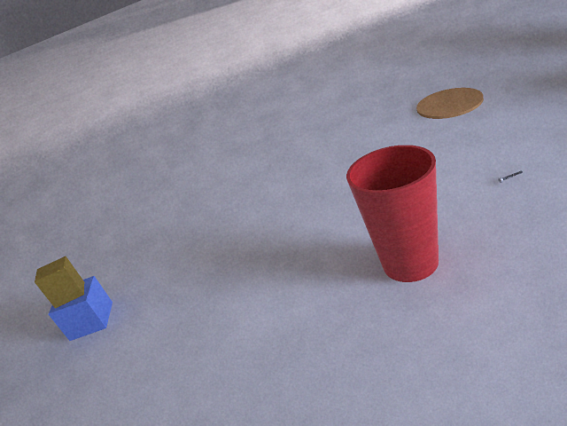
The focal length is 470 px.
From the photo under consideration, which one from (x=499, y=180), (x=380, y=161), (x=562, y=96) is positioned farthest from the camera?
(x=562, y=96)

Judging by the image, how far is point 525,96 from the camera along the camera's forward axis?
63.5cm

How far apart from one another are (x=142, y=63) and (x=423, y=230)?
61.95 inches

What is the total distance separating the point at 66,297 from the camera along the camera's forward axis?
1.589 ft

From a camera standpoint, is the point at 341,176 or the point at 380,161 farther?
the point at 341,176

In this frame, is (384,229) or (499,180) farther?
(499,180)

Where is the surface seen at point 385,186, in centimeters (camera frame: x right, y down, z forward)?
(9.3, -2.4, 43.0)

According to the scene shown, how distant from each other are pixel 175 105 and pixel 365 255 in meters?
0.798

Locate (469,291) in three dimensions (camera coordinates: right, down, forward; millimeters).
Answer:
(154, 65, 392)

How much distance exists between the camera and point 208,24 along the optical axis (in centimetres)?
198.4

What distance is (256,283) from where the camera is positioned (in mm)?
487

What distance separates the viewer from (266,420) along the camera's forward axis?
13.86 inches

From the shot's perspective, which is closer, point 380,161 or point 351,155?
point 380,161

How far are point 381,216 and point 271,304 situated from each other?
14.5cm

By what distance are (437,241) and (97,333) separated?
14.12 inches

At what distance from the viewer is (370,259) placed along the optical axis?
0.463 metres

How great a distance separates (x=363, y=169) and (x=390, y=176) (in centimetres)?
2.8

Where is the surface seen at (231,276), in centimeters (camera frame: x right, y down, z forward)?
(-5.6, 6.8, 50.9)

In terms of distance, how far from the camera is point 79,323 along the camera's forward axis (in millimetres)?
494

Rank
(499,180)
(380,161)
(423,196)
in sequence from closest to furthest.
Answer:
(423,196) → (380,161) → (499,180)

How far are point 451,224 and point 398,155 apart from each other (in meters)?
0.105

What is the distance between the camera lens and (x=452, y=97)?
0.692 metres

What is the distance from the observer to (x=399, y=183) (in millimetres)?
427
